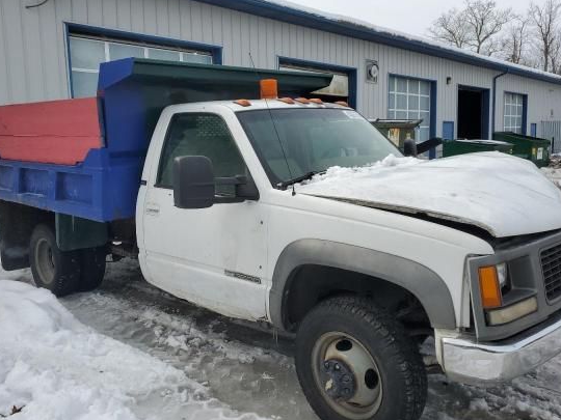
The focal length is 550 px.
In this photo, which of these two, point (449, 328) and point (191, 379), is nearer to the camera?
point (449, 328)

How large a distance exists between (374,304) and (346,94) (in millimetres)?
14325

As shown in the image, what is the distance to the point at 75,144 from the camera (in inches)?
191

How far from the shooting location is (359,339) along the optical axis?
9.89 feet

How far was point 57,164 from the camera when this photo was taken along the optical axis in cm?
518

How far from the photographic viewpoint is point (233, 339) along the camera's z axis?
187 inches

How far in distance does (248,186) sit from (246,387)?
1.44m

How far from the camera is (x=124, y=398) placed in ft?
11.9

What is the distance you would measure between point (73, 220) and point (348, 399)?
3.45 meters

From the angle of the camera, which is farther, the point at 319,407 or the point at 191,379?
the point at 191,379

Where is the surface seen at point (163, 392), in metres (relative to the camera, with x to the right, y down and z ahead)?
(-0.80, 1.26, 3.79)

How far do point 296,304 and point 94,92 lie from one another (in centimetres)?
819

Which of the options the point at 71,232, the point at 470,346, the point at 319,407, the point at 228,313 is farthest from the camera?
the point at 71,232

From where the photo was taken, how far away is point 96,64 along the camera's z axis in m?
10.3

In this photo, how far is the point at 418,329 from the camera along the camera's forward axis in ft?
10.3

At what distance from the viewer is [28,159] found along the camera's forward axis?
5.66 m

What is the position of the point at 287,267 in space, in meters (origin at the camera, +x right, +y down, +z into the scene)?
(0.04, 0.35, 3.41)

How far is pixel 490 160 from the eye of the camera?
3.81 m

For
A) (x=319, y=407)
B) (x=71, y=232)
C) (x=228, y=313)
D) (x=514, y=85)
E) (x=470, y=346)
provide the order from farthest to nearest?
(x=514, y=85) > (x=71, y=232) > (x=228, y=313) > (x=319, y=407) > (x=470, y=346)

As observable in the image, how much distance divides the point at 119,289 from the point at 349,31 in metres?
11.9

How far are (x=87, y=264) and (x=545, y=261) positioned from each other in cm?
466

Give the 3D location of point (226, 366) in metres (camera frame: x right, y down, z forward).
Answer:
(-0.41, 1.21, 4.23)

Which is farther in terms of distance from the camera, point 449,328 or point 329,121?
point 329,121
